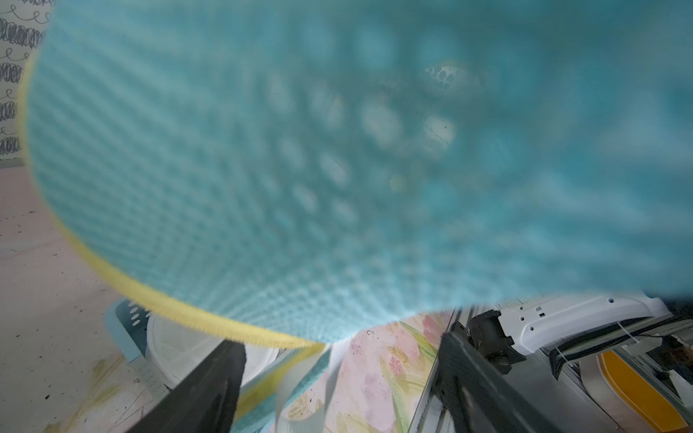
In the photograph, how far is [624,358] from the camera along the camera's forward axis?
737mm

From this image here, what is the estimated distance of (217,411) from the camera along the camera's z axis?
8.1 cm

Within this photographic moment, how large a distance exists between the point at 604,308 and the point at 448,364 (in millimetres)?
452

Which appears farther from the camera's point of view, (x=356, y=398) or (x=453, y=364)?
(x=356, y=398)

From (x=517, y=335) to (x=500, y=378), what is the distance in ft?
1.495

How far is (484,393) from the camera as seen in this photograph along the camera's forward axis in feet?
0.227

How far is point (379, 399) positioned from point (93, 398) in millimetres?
386

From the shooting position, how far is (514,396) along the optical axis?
0.212 ft

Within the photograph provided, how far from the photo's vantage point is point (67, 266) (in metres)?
0.340

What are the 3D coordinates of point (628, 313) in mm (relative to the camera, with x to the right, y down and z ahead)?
(415, 139, 352)

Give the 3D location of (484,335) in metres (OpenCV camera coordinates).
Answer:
(0.269, 0.220, 0.459)

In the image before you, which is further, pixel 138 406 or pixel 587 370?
pixel 587 370

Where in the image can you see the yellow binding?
[179, 313]

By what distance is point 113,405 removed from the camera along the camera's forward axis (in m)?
0.279

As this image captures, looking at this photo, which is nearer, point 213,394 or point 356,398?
point 213,394

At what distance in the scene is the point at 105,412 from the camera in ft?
0.895

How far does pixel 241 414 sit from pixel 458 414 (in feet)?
0.263

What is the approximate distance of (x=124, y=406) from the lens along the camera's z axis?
0.281 meters
